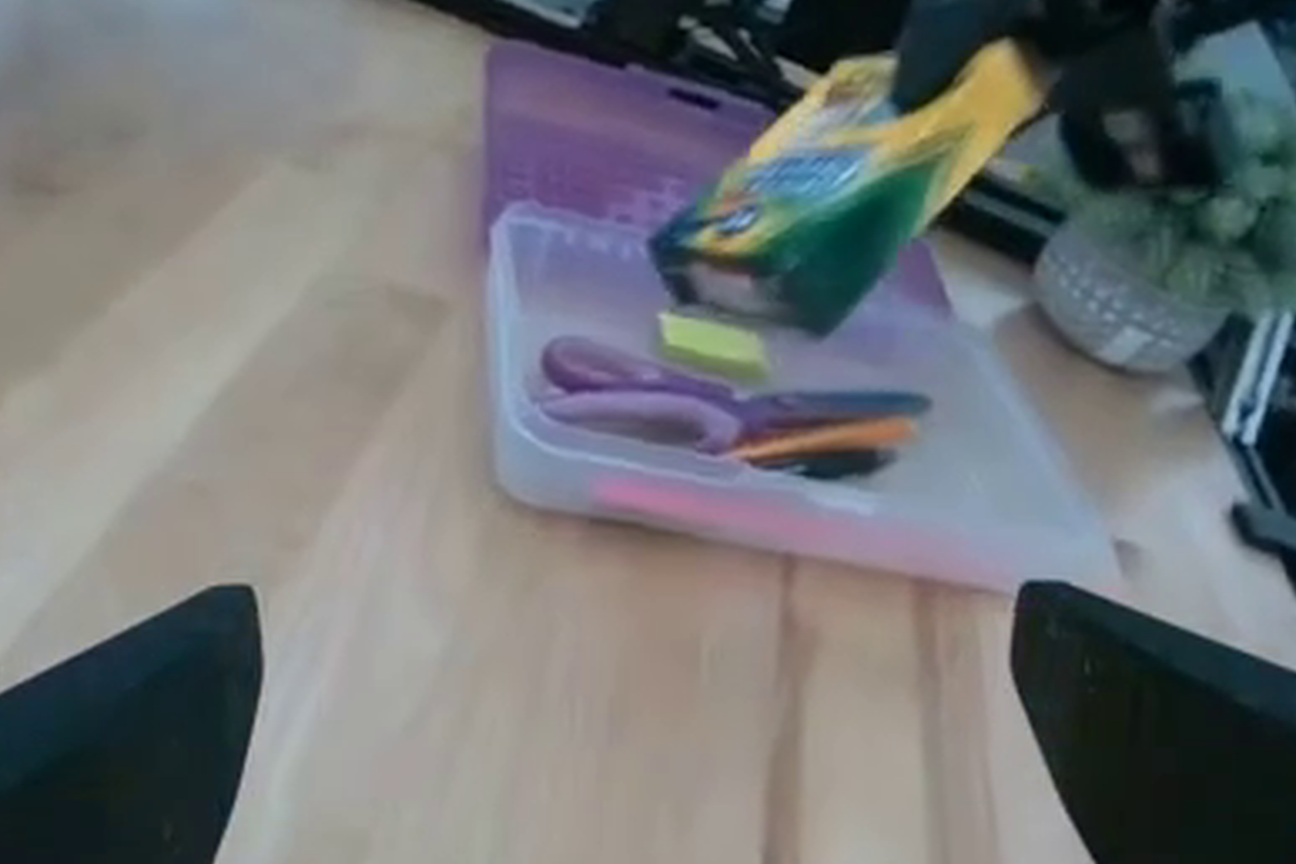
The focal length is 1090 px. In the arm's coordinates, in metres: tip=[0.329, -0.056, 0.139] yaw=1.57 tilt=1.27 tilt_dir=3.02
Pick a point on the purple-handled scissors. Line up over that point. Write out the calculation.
Purple-handled scissors: pixel (644, 393)
Spot straight below the gripper: below the image
Offset right in the image ~ 0.069 m
Offset up in the image ~ 0.233 m
Image right, in the arm's axes = (cos(yaw), sin(yaw)) = (cos(1.57), sin(1.57)) = (0.001, 1.000)
Image up, in the arm's axes = (-sin(yaw), cos(yaw)) = (-1.000, 0.001)
Move = offset right * image right + offset up * image up = 0.069 * (0.001, 1.000) + 0.233 * (-1.000, 0.001) = (-0.233, 0.069) m
New position = tip + move = (0.329, -0.056) + (-0.233, 0.069) = (0.096, 0.013) m
Length of the move = sqrt((-0.233)**2 + 0.069**2) = 0.243 m
Lined up already (within 0.02 m)? 0.243 >= 0.02, so no
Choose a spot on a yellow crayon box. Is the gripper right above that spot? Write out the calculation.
Yellow crayon box: pixel (845, 182)
Spot straight below the gripper: below the image
Offset right in the image ~ 0.090 m
Offset up in the image ~ 0.220 m
Image right, in the arm's axes = (cos(yaw), sin(yaw)) = (cos(1.57), sin(1.57)) = (0.001, 1.000)
Image up, in the arm's axes = (-sin(yaw), cos(yaw)) = (-1.000, 0.001)
Move = offset right * image right + offset up * image up = 0.090 * (0.001, 1.000) + 0.220 * (-1.000, 0.001) = (-0.220, 0.090) m
New position = tip + move = (0.329, -0.056) + (-0.220, 0.090) = (0.109, 0.034) m
Length of the move = sqrt((-0.220)**2 + 0.090**2) = 0.238 m
Lined up (within 0.02 m)? 0.238 >= 0.02, so no
